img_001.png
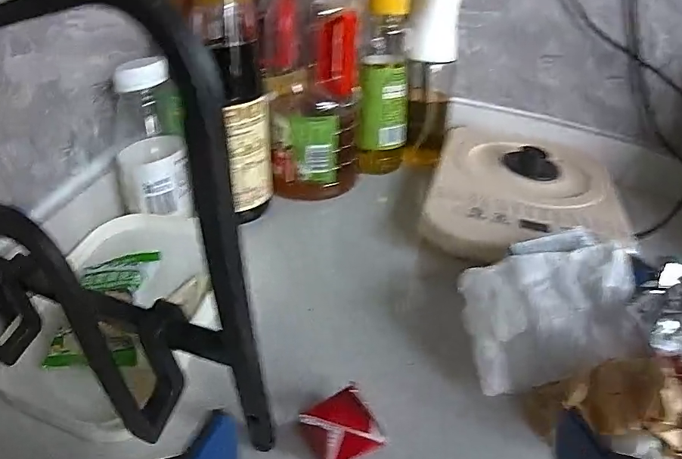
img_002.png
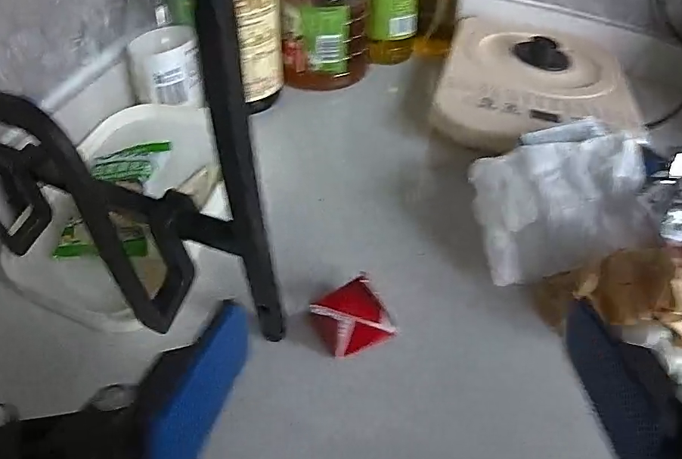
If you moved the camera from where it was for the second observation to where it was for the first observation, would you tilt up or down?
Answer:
up
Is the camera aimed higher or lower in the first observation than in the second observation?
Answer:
higher
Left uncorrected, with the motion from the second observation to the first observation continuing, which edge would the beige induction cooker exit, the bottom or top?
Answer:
bottom
